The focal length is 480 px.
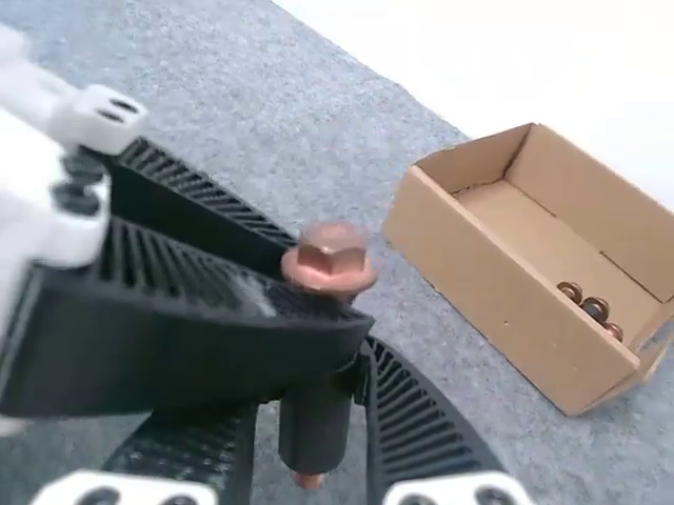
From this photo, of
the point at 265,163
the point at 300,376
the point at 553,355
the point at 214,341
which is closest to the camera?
the point at 214,341

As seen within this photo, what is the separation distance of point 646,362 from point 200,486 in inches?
11.62

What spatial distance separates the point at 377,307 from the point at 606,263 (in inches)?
9.46

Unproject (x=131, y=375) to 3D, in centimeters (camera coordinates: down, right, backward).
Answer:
(2.1, -3.3, -7.8)

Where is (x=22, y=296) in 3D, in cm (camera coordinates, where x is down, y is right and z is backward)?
(0.7, -4.4, -6.8)

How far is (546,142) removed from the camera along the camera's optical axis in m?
0.44

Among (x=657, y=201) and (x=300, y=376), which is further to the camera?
(x=657, y=201)

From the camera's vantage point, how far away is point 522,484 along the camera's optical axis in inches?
10.54

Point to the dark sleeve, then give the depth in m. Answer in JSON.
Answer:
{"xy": [314, 426], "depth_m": 0.126}

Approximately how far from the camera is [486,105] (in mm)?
509

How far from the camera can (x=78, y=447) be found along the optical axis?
0.22 meters

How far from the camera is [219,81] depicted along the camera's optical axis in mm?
461

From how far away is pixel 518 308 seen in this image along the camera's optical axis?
301 millimetres

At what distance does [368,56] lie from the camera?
0.58 meters

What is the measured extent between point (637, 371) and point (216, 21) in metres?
0.52

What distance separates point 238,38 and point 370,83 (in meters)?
0.15

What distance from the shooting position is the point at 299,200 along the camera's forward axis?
378mm

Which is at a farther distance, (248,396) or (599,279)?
(599,279)
